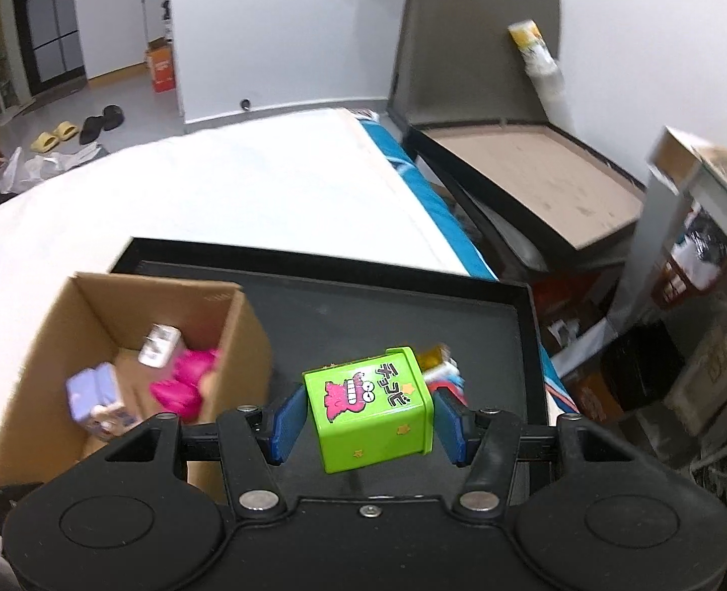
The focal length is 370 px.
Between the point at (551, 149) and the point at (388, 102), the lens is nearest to the point at (551, 149).
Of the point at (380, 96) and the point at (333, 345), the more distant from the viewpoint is the point at (380, 96).
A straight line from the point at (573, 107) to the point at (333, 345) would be 81.7 cm long.
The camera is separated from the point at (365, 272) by 34.9 cm.
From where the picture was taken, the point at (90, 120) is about 134.0 cm away.
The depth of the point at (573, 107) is 71.1 cm.
